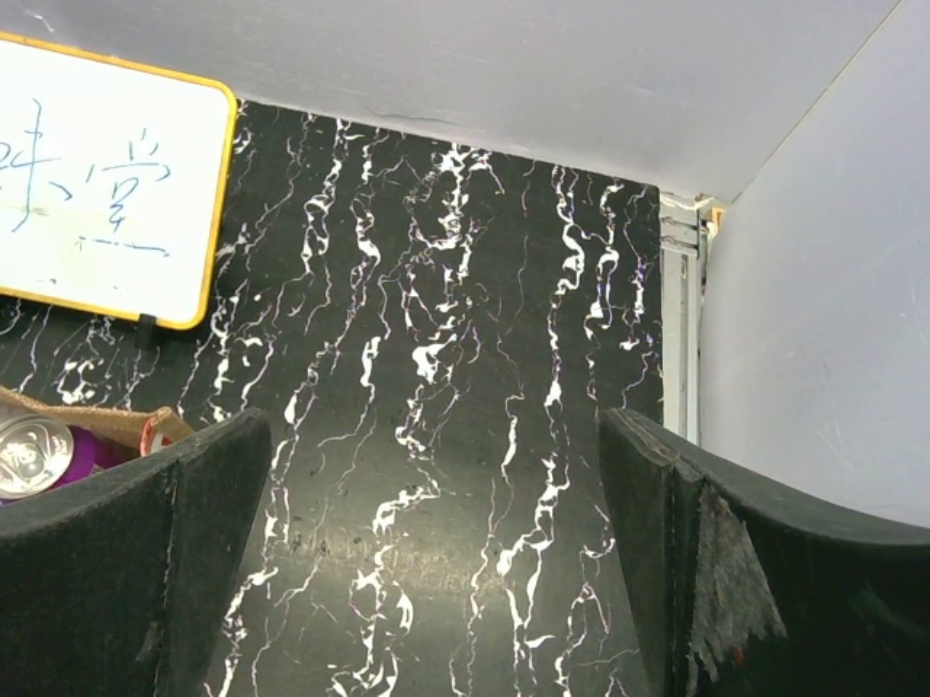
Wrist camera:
With respect to the gripper tips, the lateral displacement of the tan bag at pixel <121, 427> is 0.201 m to the left.
Along where the gripper points, the separation between its tips and the tan bag at pixel <121, 427> is 0.107 m.
